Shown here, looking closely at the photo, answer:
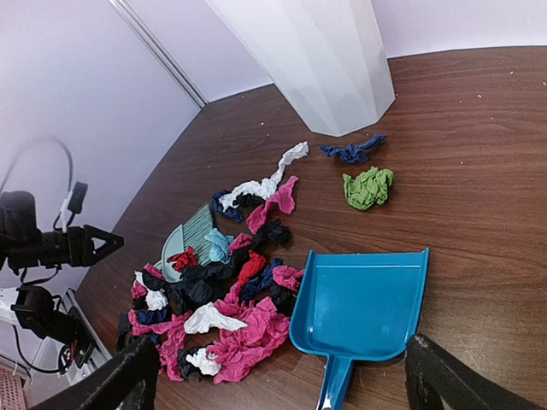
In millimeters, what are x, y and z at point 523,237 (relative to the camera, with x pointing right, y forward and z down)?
(228, 201, 31)

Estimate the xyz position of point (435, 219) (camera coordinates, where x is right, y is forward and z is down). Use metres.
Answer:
(0.161, 0.267, 0.017)

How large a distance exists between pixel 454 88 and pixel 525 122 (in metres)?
0.132

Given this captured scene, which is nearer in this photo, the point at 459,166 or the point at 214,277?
the point at 459,166

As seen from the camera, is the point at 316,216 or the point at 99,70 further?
the point at 99,70

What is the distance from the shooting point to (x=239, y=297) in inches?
12.49

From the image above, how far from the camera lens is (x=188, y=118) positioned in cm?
92.2

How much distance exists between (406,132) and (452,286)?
0.733 feet

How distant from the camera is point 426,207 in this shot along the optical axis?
28.1 cm

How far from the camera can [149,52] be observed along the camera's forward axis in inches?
30.63

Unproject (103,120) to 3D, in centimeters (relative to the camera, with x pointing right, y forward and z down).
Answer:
(-48.8, 69.2, -23.4)

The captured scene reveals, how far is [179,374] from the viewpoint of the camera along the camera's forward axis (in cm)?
29.3

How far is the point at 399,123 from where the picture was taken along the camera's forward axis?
379 mm

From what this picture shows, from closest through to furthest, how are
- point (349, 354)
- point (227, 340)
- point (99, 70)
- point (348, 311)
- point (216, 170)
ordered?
1. point (349, 354)
2. point (348, 311)
3. point (227, 340)
4. point (216, 170)
5. point (99, 70)

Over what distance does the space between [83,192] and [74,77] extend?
0.428m

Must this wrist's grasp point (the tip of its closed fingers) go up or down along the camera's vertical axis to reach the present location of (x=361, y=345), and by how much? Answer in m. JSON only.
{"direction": "down", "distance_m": 0.072}

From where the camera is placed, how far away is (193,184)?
1.911ft

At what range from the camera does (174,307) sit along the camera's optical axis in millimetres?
380

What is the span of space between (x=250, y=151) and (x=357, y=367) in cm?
41.8

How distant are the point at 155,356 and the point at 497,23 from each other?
0.634 m

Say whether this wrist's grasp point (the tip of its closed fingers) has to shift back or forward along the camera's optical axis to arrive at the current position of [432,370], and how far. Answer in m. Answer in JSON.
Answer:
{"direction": "back", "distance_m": 0.021}

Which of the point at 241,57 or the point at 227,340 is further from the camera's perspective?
the point at 241,57

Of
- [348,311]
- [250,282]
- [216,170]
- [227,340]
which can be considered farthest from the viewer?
[216,170]

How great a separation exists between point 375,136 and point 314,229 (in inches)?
5.82

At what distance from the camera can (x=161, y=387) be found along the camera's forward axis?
67mm

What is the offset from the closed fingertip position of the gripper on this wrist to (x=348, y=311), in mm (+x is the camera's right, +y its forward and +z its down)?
(65, 165, 48)

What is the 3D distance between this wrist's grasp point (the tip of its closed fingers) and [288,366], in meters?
0.191
